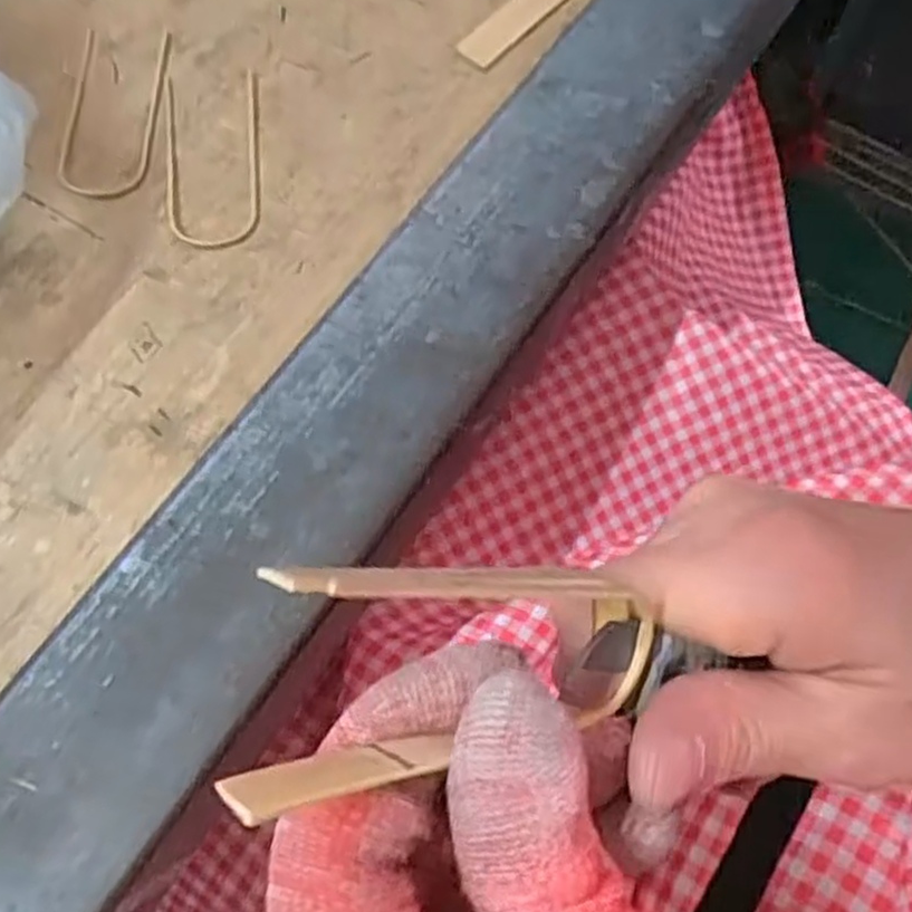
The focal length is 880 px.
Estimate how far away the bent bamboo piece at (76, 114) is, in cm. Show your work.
Endpoints: (163, 33), (130, 194)
True size ≈ 5.8 cm
Size in the image = √((163 - 130)² + (194 - 33)²) = 164 px
Depth = focal length · true size / size in the image = 880 · 5.8 / 164 = 31.1 cm
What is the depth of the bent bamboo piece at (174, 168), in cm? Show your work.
Endpoints: (246, 73), (248, 240)
True size ≈ 5.8 cm
Size in the image = √((248 - 246)² + (240 - 73)²) = 167 px
Depth = focal length · true size / size in the image = 880 · 5.8 / 167 = 30.6 cm
